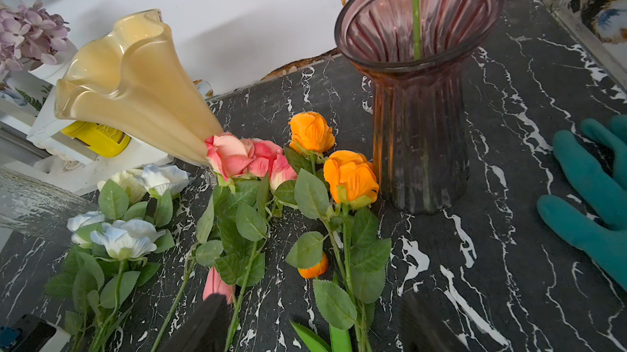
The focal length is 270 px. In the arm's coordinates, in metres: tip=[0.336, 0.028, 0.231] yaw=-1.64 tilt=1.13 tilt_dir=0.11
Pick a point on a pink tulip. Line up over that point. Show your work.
Pink tulip: at (212, 283)
Spot straight below the gripper: (397, 343)
Gap right in the image ≈ -0.205 m
Gap up in the image ≈ 0.056 m
Image right, in the arm's axes = (cos(yaw), sin(yaw)) = (cos(-1.64), sin(-1.64)) = (-0.069, -0.998)
Image up, in the arm's axes = (-sin(yaw), cos(yaw)) = (0.998, -0.069)
Move = gap right × image right + gap up × image up = -0.205 × (-0.069, -0.998) + 0.056 × (0.998, -0.069) = (0.070, 0.201) m
New position = tip + move = (0.336, 0.028) + (0.070, 0.201) = (0.406, 0.229) m
Distance to move = √(0.070² + 0.201²) = 0.213 m
Lined up already (within 0.02 m)? 0.213 ≥ 0.02, so no
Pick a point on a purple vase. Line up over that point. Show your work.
Purple vase: at (418, 118)
Spot straight below the gripper: (397, 343)
Gap right in the image ≈ 0.054 m
Gap up in the image ≈ 0.123 m
Image right, in the arm's axes = (cos(yaw), sin(yaw)) = (cos(-1.64), sin(-1.64)) = (-0.069, -0.998)
Image up, in the arm's axes = (-sin(yaw), cos(yaw)) = (0.998, -0.069)
Move = gap right × image right + gap up × image up = 0.054 × (-0.069, -0.998) + 0.123 × (0.998, -0.069) = (0.119, -0.062) m
New position = tip + move = (0.336, 0.028) + (0.119, -0.062) = (0.455, -0.034) m
Distance to move = √(0.119² + (-0.062)²) = 0.134 m
Lined up already (within 0.02 m)? 0.134 ≥ 0.02, so no
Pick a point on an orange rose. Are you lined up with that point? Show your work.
Orange rose: at (350, 176)
Spot straight below the gripper: (397, 343)
Gap right in the image ≈ -0.022 m
Gap up in the image ≈ 0.148 m
Image right, in the arm's axes = (cos(yaw), sin(yaw)) = (cos(-1.64), sin(-1.64)) = (-0.069, -0.998)
Image up, in the arm's axes = (-sin(yaw), cos(yaw)) = (0.998, -0.069)
Move = gap right × image right + gap up × image up = -0.022 × (-0.069, -0.998) + 0.148 × (0.998, -0.069) = (0.149, 0.012) m
New position = tip + move = (0.336, 0.028) + (0.149, 0.012) = (0.485, 0.040) m
Distance to move = √(0.149² + 0.012²) = 0.149 m
Lined up (within 0.02 m)? 0.149 ≥ 0.02, so no
